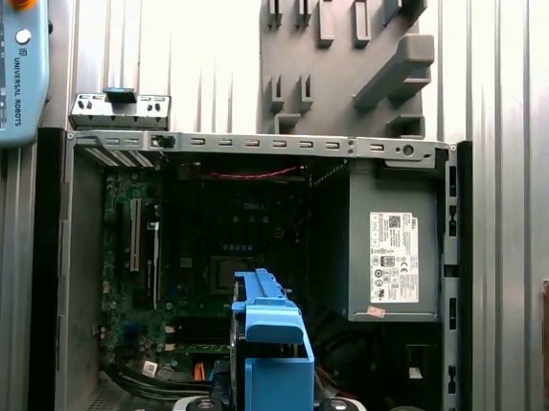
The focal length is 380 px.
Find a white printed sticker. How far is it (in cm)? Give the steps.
Pixel: (394, 257)
Edges: (394, 213), (394, 302)
Apparent span = 302 - 213 = 89 px
Actual span ~ 7.6 cm
Depth = focal length * actual span / apparent span = 380 * 7.6 / 89 = 32.4 cm
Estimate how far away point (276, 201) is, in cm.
46.0
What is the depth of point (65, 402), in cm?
30.1
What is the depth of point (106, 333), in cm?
44.6
